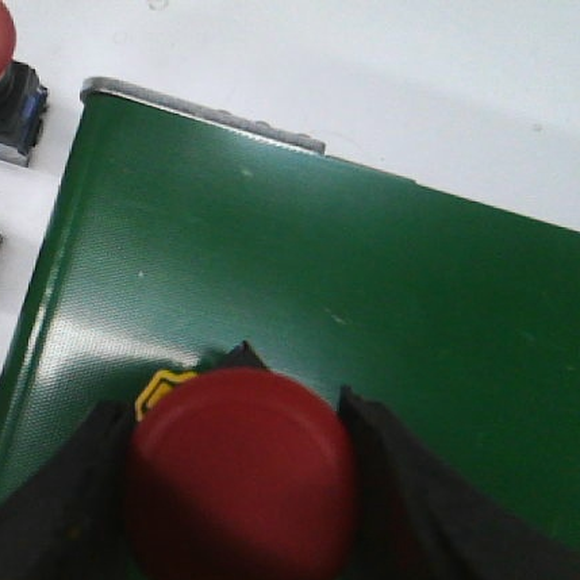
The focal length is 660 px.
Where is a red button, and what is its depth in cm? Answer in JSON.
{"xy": [241, 476], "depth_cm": 10.4}
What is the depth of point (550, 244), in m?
0.224
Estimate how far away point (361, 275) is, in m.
0.214
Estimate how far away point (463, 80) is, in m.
0.306
